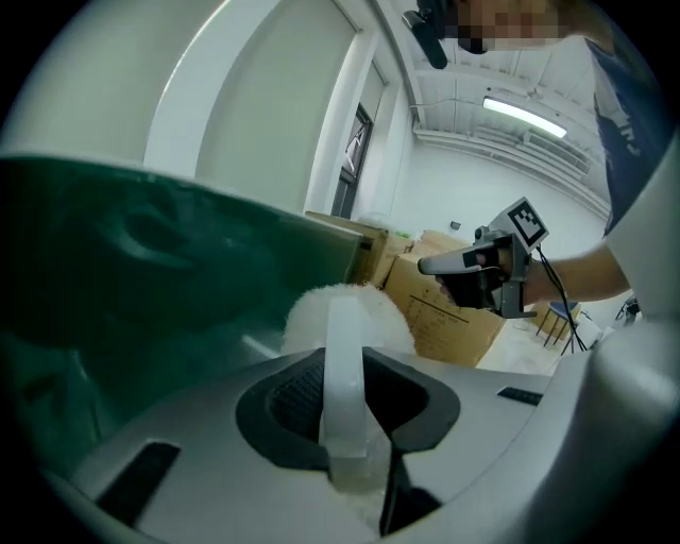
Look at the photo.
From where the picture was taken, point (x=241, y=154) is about 24.8 inches away.
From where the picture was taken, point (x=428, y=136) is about 82.3 inches away.
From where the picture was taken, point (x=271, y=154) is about 30.0 inches away.
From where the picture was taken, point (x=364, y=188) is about 67.8 inches away.
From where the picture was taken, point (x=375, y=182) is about 65.3 inches away.
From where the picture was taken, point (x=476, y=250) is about 7.3 inches away.
